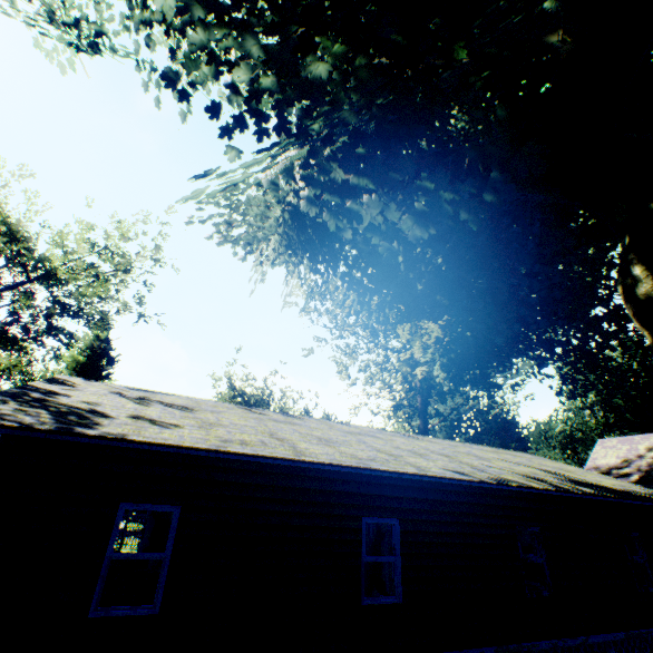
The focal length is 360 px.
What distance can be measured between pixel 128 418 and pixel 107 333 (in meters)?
26.6

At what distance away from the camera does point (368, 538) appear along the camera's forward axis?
12498 mm

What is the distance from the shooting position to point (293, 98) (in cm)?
380

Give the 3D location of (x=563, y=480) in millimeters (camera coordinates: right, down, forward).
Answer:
(7438, 4843, 11522)

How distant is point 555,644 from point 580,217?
1234 centimetres

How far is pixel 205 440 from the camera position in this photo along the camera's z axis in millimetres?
6554

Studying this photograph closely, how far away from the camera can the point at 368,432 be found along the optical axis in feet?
42.9

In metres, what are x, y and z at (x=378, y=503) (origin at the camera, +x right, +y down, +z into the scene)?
(1.22, 4.17, 8.58)

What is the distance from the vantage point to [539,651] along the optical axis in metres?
9.22

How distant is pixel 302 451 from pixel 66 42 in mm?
10882

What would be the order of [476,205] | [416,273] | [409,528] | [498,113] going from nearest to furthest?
[498,113] < [476,205] < [409,528] < [416,273]

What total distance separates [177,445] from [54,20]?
10550mm

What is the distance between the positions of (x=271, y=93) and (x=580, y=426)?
81.2m

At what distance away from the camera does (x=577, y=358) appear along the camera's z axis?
35.4 feet

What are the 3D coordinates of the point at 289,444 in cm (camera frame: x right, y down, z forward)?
(-83, 259, 792)

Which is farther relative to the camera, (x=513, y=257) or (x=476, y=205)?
(x=513, y=257)

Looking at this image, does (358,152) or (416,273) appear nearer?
(358,152)

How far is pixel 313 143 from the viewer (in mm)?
5980

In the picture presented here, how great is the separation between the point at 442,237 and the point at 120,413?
8523 millimetres

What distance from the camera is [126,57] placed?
948 centimetres

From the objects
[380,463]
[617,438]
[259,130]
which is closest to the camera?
[259,130]

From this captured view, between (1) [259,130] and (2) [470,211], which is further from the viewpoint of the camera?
(2) [470,211]

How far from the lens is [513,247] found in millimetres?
11576
